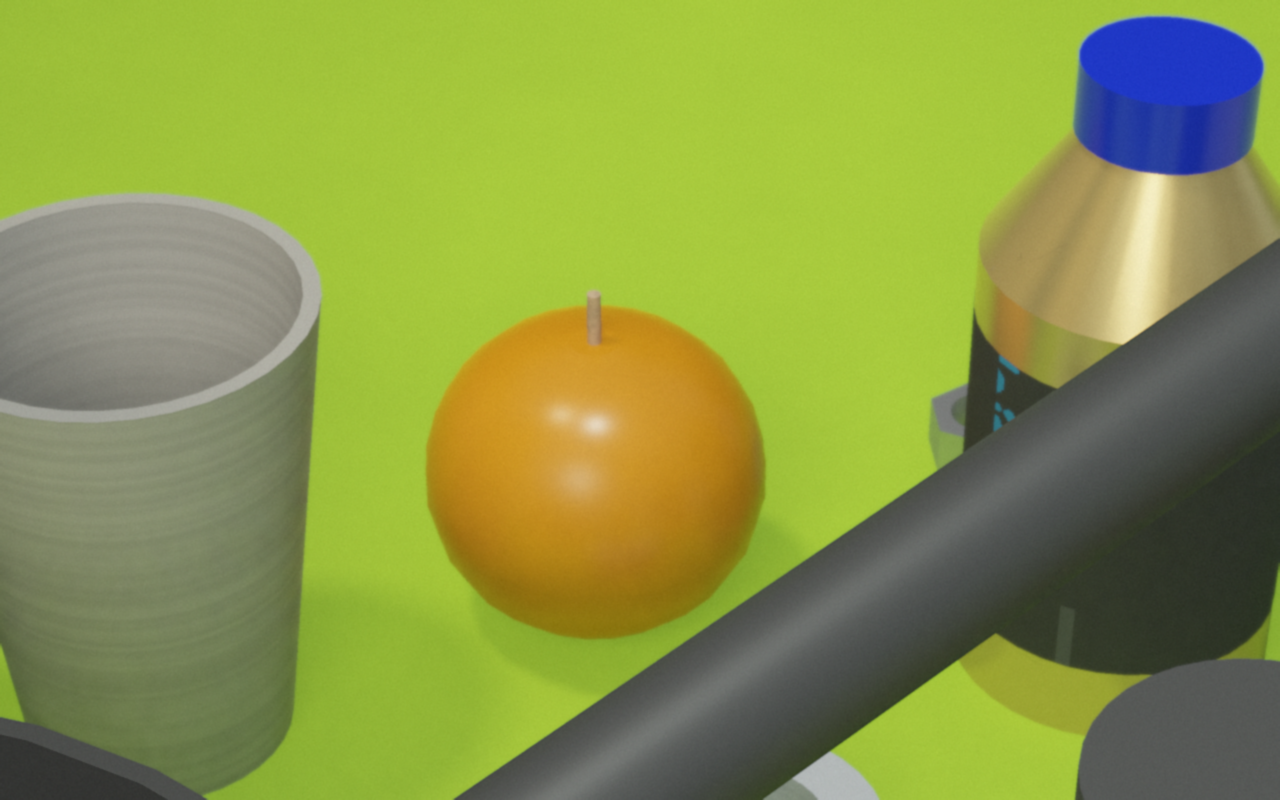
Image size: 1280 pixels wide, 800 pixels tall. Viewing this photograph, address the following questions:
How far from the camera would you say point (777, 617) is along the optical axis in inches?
15.22

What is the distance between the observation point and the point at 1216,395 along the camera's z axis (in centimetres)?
41.0

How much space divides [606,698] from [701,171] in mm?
346

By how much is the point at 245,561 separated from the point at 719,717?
15.8cm

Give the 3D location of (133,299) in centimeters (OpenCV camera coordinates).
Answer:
(-8.8, -1.8, 54.6)

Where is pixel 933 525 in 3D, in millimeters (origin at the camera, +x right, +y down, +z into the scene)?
(37, 16, 394)

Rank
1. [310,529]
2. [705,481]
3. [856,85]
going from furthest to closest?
[856,85] > [310,529] > [705,481]

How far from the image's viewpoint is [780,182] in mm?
713

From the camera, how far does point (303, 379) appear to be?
0.51m

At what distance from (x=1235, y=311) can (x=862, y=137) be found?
319mm

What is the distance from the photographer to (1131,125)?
0.50 m

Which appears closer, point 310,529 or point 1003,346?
point 1003,346

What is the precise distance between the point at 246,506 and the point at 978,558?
0.516 ft

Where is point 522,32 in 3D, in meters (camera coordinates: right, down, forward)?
(-0.029, -0.090, 0.771)

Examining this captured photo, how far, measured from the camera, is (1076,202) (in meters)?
0.52

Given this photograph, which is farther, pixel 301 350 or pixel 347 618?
pixel 347 618

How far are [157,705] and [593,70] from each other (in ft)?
0.89

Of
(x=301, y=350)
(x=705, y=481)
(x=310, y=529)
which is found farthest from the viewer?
(x=310, y=529)

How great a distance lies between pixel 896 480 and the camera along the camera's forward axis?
0.62 meters

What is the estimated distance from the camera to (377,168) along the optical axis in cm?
71.8

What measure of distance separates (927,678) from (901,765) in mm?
161

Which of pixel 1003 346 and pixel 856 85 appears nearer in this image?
pixel 1003 346

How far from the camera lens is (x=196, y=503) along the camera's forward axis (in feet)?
1.65
